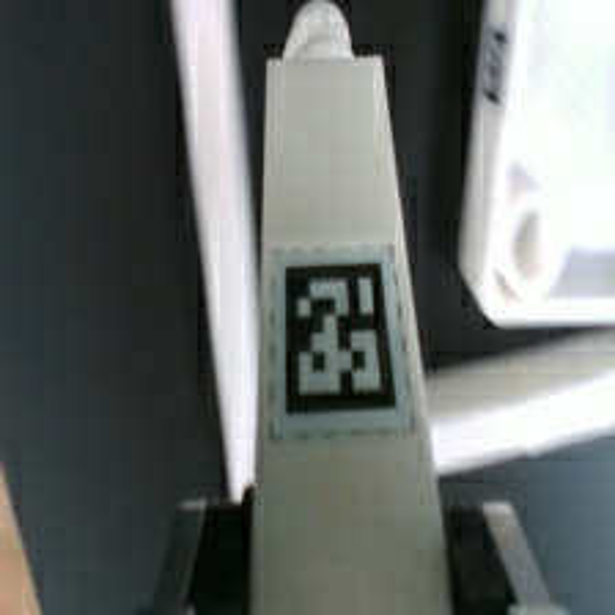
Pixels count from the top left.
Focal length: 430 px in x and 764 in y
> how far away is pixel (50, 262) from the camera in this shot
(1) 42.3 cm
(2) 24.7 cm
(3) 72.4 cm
(2)
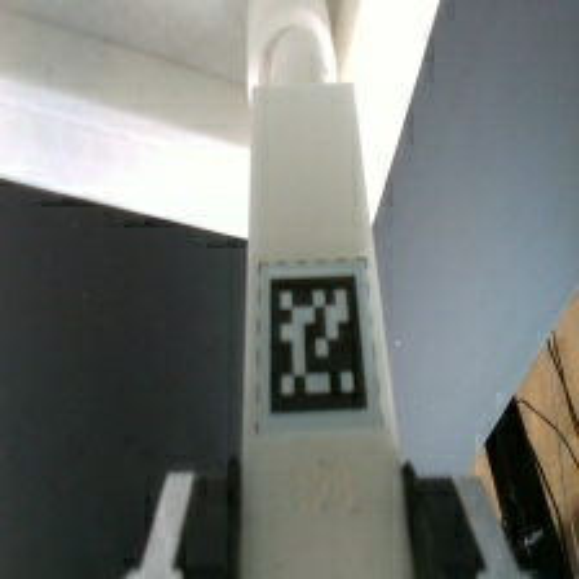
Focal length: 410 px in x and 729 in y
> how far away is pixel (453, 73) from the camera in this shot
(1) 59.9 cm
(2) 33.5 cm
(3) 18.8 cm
(3)
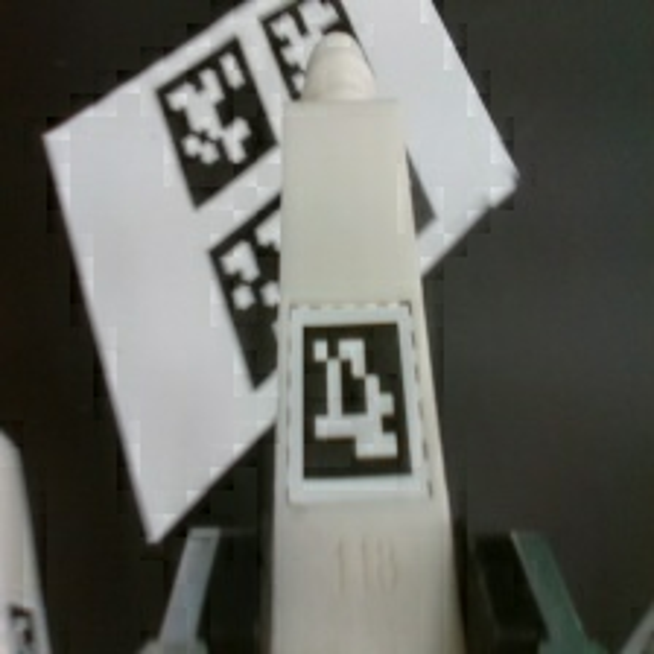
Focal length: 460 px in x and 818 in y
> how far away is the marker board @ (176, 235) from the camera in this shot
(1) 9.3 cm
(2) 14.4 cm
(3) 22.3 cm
(3)
